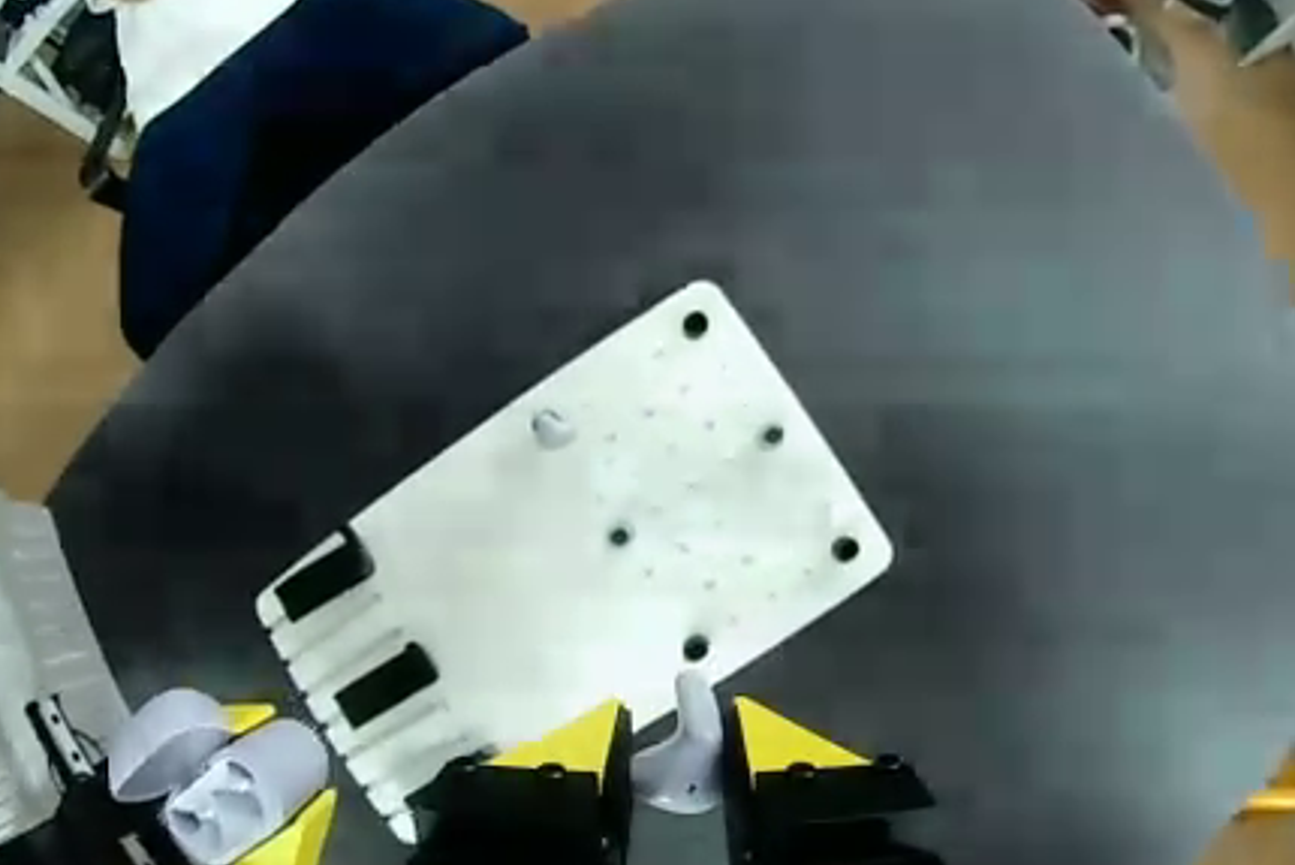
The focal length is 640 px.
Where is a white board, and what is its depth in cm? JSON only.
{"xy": [658, 501], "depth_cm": 28.7}
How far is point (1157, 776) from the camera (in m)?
0.283
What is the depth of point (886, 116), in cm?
30.2
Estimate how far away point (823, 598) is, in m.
0.285
